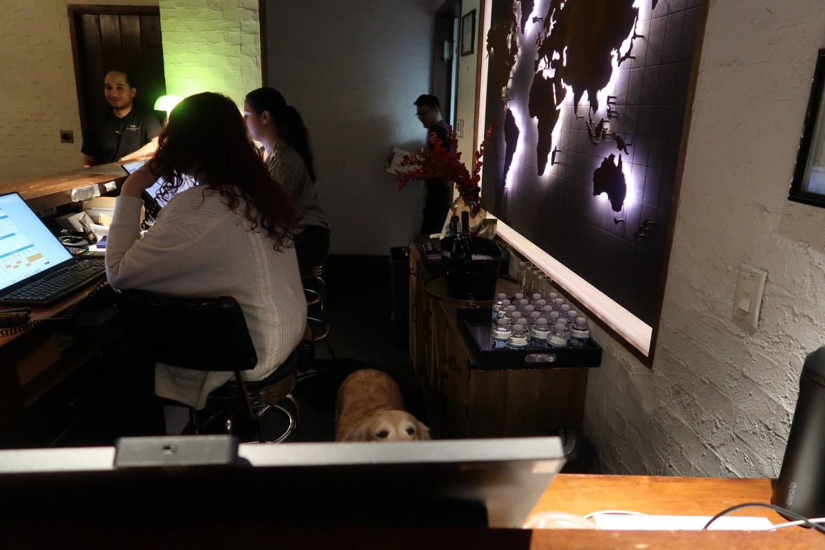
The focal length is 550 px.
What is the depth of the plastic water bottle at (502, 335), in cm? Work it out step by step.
Edges: (500, 318), (501, 349)
Physical span ≈ 10.2 cm
Apparent span = √((501 - 500)² + (349 - 318)²) = 31 px
Distance = focal length · physical span / apparent span = 550 · 10.2 / 31 = 181.0 cm
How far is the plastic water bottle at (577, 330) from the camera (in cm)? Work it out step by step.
Edges: (581, 316), (578, 347)
Physical span ≈ 10.3 cm
Apparent span = √((581 - 578)² + (347 - 316)²) = 31 px
Distance = focal length · physical span / apparent span = 550 · 10.3 / 31 = 182.7 cm
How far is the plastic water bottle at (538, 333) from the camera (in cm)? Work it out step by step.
Edges: (543, 317), (536, 348)
Physical span ≈ 10.6 cm
Apparent span = √((543 - 536)² + (348 - 317)²) = 32 px
Distance = focal length · physical span / apparent span = 550 · 10.6 / 32 = 182.2 cm
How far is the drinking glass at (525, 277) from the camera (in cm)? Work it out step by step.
Edges: (526, 261), (523, 292)
Physical span ≈ 13.2 cm
Apparent span = √((526 - 523)² + (292 - 261)²) = 31 px
Distance = focal length · physical span / apparent span = 550 · 13.2 / 31 = 234.2 cm
